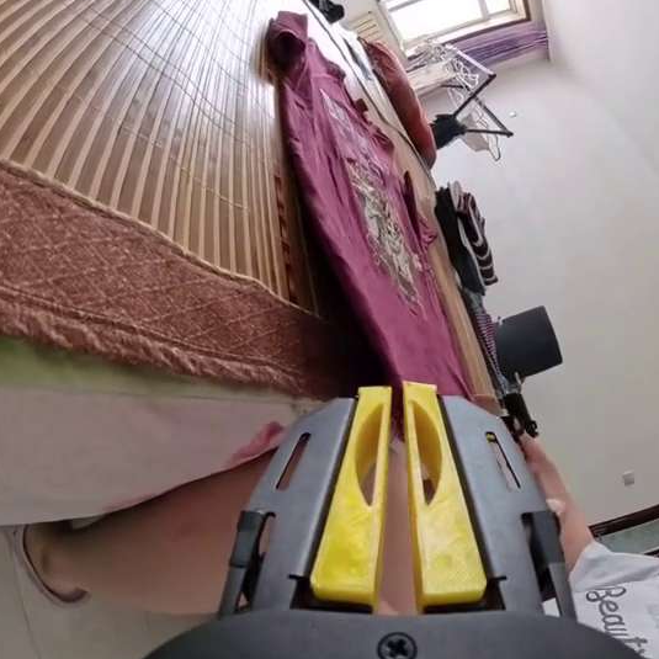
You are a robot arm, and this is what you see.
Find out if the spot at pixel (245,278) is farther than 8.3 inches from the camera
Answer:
Yes.
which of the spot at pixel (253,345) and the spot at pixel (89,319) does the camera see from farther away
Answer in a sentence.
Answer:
The more distant is the spot at pixel (253,345).
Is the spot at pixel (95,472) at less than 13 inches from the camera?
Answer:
Yes.
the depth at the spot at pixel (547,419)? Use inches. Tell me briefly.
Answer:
Roughly 106.2 inches.
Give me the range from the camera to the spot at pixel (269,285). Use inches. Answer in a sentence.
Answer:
The depth is 13.1 inches.
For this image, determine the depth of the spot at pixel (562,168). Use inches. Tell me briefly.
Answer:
Close to 125.0 inches.
